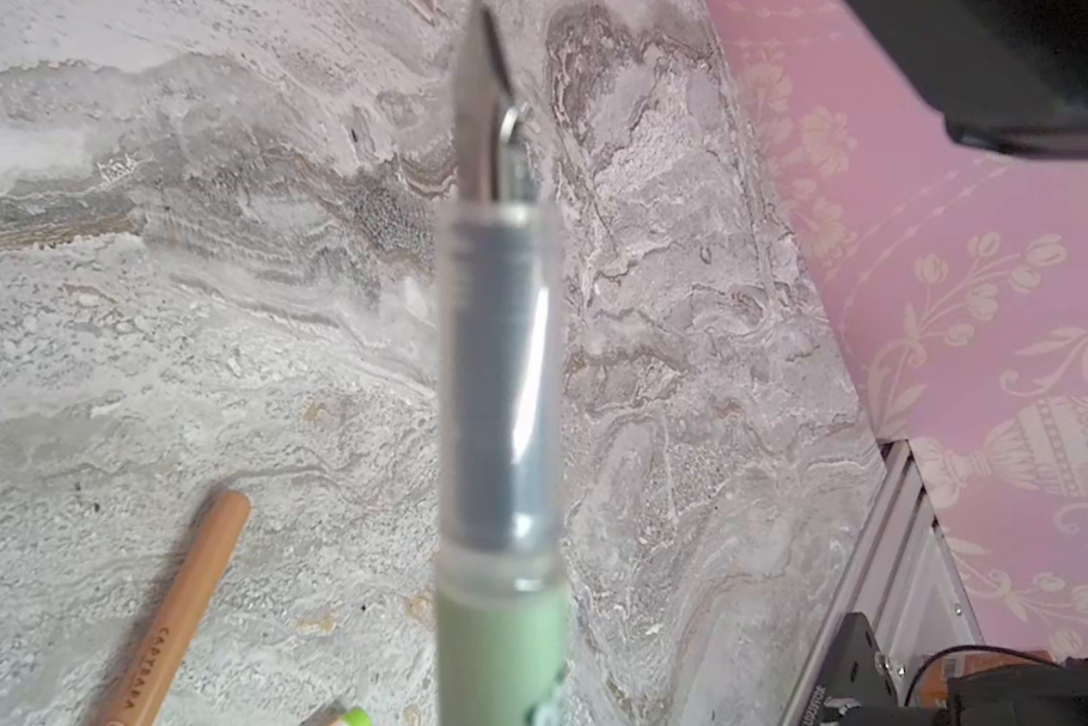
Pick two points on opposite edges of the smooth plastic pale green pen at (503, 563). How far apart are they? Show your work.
Actual size ≈ 1.0 cm
Edge pixels: (438, 563), (561, 563)
Size in pixels = 561 − 438 = 123 px
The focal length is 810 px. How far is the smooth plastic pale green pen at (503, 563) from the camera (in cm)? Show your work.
Distance = focal length × actual size ÷ size in pixels = 810 × 1.0 ÷ 123 = 6.6 cm
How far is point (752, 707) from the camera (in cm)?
42.5
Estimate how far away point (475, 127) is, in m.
0.063
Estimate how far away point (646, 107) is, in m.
0.486
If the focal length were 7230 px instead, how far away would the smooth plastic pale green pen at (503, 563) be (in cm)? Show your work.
Distance = focal length × actual size ÷ size in pixels = 7230 × 1.0 ÷ 123 = 58.8 cm
